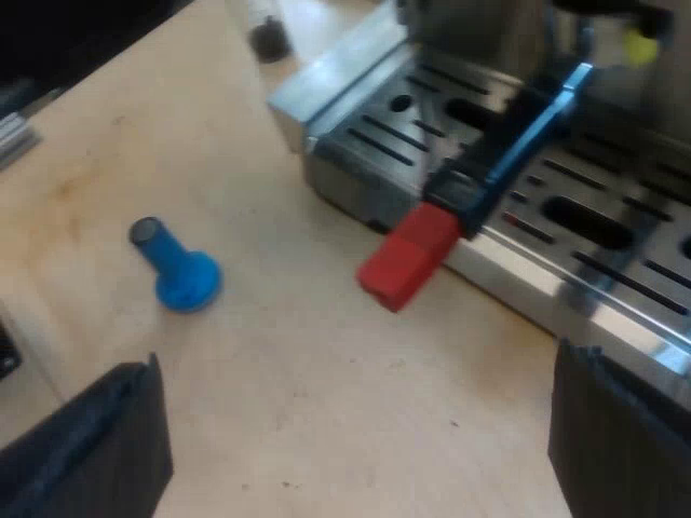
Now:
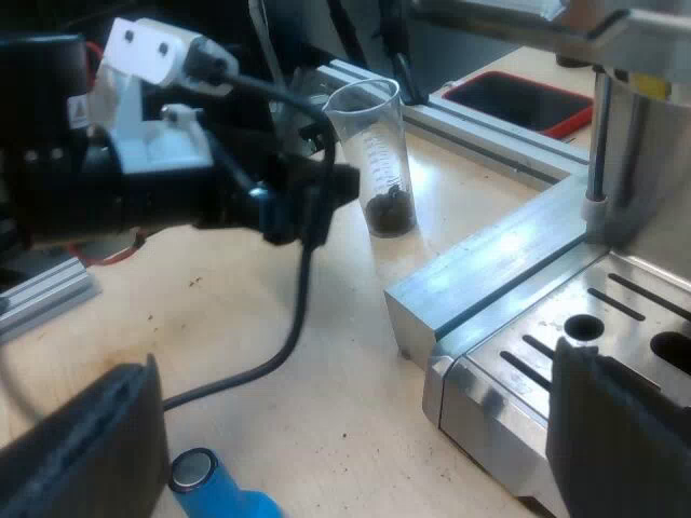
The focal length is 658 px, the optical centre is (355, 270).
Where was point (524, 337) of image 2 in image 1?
[363, 116]
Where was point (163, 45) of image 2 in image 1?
out of view
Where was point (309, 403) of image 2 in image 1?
[225, 194]
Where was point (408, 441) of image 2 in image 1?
[298, 206]
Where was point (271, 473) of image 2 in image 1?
[205, 242]
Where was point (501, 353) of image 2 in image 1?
[348, 130]
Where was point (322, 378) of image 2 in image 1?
[232, 176]
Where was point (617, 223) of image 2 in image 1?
[421, 24]
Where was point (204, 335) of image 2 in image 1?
[135, 160]
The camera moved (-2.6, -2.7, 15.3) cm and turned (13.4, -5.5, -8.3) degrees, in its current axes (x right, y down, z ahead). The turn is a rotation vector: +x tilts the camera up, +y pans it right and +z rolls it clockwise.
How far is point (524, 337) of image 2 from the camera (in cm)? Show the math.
Same point in image 1: (363, 116)
Lens distortion: small
With the camera's turn undone = (363, 116) rotated by (-13.4, 5.5, 8.3) degrees = (436, 279)
Parallax in x = 436 - 524 = -88 px
Pixels from centre = 436 - 355 = 81 px
Depth = (focal length × move right - pixels from centre × move ahead) / parallax = (658 × (-2.6) - 81 × 15.3) / (-88) = (-1710.8 - 1239.3) / (-88) = -2950.1 / (-88) = 33.5 cm
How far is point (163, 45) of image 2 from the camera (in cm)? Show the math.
Same point in image 1: out of view, so can't triangulate
Depth ≈ 31.0 cm
